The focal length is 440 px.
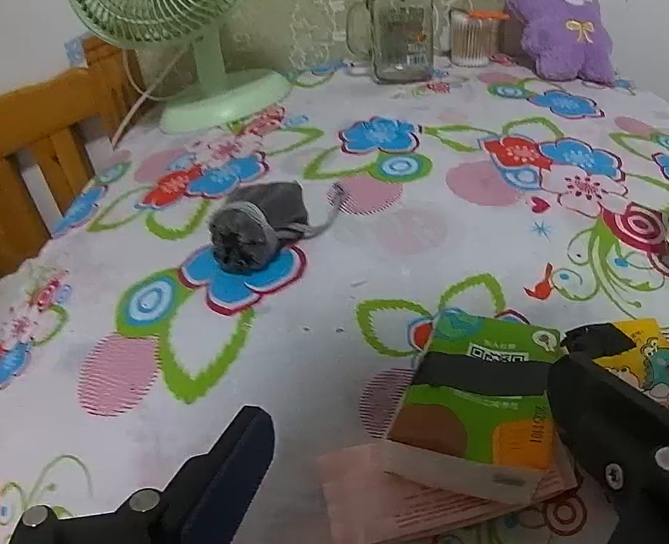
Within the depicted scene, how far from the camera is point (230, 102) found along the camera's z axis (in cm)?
46.6

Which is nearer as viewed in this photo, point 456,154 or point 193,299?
point 193,299

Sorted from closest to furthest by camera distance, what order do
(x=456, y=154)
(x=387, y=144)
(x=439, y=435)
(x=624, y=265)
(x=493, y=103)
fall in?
(x=439, y=435), (x=624, y=265), (x=456, y=154), (x=387, y=144), (x=493, y=103)

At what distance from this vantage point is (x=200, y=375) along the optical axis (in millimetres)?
205

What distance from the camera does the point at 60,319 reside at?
0.26 meters

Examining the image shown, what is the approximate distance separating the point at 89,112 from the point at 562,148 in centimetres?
64.6

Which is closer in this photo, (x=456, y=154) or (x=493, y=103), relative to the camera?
(x=456, y=154)

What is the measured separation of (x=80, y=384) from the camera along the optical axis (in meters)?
0.21

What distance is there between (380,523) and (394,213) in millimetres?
194

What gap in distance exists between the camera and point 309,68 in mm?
595

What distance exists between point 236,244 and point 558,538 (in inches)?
8.22

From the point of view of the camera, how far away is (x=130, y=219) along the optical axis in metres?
0.34

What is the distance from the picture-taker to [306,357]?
0.664ft

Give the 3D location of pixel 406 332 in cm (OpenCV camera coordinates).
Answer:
(3.4, 2.9, 20.4)

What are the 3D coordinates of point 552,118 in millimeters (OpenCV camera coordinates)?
(208, -157, 373)

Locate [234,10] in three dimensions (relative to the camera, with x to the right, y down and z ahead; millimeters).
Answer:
(-116, -265, 382)

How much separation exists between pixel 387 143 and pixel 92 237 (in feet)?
0.87

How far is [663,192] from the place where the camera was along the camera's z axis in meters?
0.26

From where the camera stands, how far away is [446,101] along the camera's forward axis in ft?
1.40

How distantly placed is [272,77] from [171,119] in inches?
5.44

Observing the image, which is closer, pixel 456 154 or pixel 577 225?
pixel 577 225

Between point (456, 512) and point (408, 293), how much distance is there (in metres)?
0.12

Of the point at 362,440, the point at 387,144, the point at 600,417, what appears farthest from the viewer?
the point at 387,144
